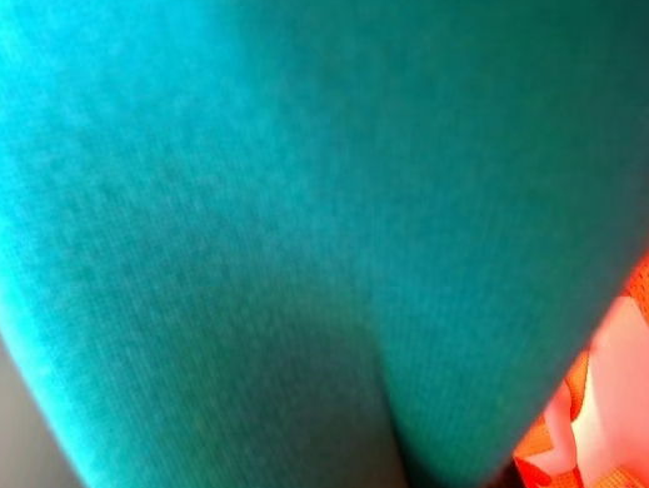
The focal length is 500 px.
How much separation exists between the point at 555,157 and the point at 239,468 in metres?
0.049

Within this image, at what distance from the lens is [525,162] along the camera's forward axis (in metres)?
0.056

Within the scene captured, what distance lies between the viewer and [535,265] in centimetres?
5.7

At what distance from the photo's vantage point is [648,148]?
0.058 m

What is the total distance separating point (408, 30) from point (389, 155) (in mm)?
13

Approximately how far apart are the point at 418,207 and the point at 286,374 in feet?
0.076

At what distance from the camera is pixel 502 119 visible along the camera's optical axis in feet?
0.181

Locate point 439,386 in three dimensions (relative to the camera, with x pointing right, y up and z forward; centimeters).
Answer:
(1.3, -1.6, 5.7)

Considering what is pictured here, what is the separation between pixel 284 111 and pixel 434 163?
1.7 centimetres

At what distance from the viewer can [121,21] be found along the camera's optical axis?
0.049 m

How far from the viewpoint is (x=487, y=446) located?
5.9 centimetres

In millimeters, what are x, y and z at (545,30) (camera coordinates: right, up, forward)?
(24, 23, 54)

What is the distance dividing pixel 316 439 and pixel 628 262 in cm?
4.3

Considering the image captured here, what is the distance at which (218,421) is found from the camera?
0.052 metres

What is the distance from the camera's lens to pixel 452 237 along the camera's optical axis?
5.5cm

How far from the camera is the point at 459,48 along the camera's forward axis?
0.176 feet

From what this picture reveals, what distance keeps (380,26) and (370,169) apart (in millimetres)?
14

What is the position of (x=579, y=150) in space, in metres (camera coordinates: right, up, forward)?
(0.028, 0.010, 0.056)
